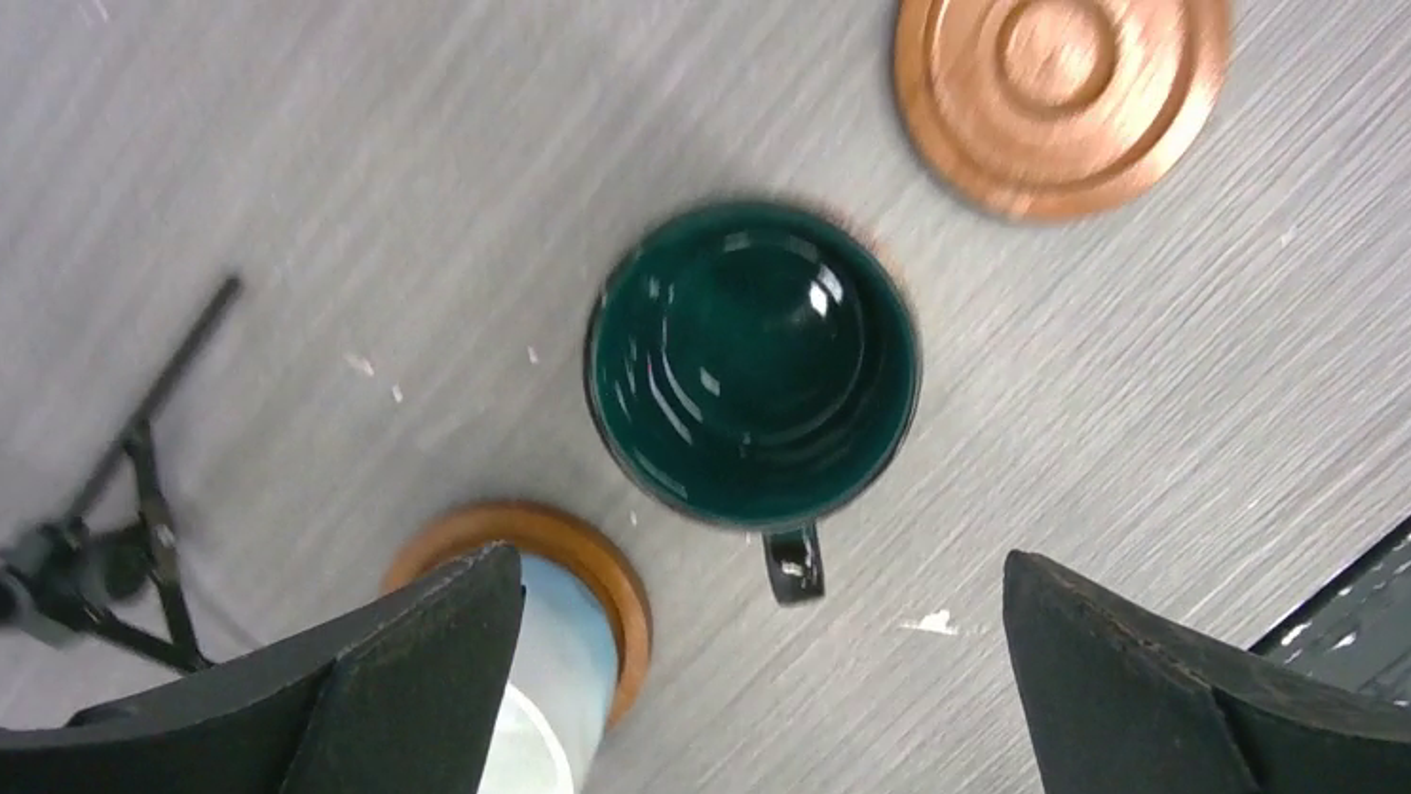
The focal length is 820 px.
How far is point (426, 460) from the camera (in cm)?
32.1
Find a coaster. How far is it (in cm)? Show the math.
Location: (1054, 90)
Edge pixels: (901, 109), (1210, 109)
Span in the image = 1210 − 901 = 309 px
True span ≈ 10.3 cm
Distance from the camera = focal length × true span / span in the image = 820 × 10.3 / 309 = 27.3 cm
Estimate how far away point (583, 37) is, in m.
0.28
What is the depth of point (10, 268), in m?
0.31
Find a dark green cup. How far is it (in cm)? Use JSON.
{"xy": [752, 340], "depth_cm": 29.6}
